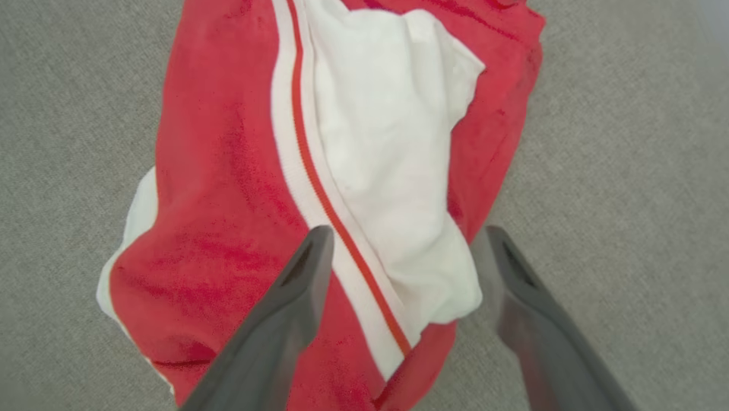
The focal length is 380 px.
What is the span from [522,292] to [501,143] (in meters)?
0.107

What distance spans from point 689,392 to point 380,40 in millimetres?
245

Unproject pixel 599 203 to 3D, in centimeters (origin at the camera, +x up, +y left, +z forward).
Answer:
(0.1, -12.6, 18.7)

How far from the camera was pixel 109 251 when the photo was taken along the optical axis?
19.0 centimetres

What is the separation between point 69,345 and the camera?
19.3 centimetres

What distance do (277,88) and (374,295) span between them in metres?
0.081

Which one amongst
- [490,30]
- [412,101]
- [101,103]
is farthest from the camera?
[101,103]

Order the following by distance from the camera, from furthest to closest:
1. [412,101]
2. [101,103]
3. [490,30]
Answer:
[101,103], [490,30], [412,101]

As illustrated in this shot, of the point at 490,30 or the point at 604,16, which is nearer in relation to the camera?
the point at 490,30

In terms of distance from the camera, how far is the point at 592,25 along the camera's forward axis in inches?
7.89

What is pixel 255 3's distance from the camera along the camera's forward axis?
0.502 feet

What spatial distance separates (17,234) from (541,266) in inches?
10.48

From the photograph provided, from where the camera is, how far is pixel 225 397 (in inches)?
2.52

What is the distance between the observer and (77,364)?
0.193m

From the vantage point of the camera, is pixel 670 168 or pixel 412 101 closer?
pixel 412 101

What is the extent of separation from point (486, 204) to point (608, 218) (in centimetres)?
7.4

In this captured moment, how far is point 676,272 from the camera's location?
186 mm

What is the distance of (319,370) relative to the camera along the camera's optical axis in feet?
0.411

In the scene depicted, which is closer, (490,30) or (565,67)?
(490,30)

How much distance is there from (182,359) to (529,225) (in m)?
0.162

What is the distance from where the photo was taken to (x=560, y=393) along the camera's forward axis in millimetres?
60

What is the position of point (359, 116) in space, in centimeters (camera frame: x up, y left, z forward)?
(3.2, 0.2, 13.4)

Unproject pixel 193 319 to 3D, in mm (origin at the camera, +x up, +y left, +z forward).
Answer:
(-38, 56, 127)
